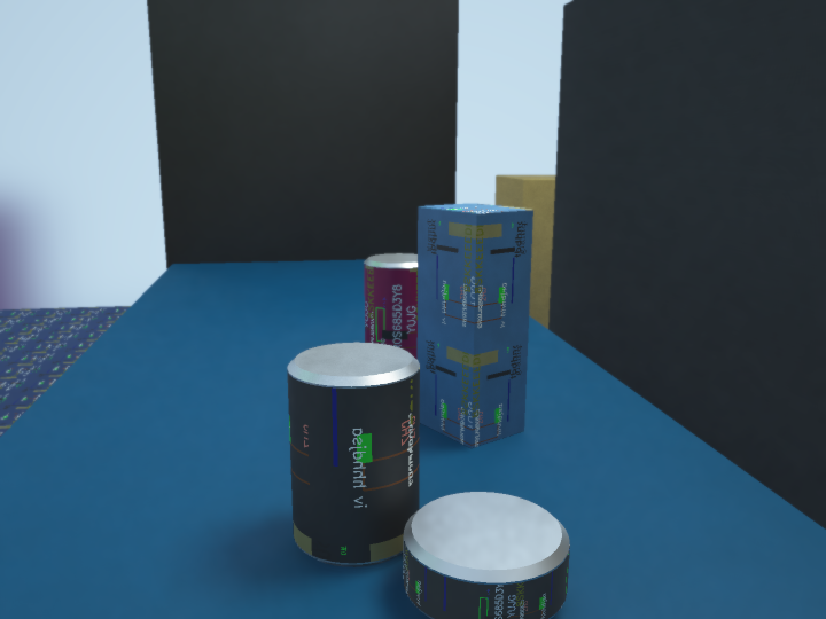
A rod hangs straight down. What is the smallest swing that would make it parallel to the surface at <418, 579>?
approximately 0 degrees
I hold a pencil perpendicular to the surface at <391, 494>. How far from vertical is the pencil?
approximately 90 degrees
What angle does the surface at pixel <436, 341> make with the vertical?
approximately 0 degrees
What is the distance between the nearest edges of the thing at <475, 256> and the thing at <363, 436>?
approximately 110 mm
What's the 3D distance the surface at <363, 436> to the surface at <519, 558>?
approximately 98 mm
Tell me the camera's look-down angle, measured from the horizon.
approximately 13 degrees
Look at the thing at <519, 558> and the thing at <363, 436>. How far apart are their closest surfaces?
approximately 8 mm
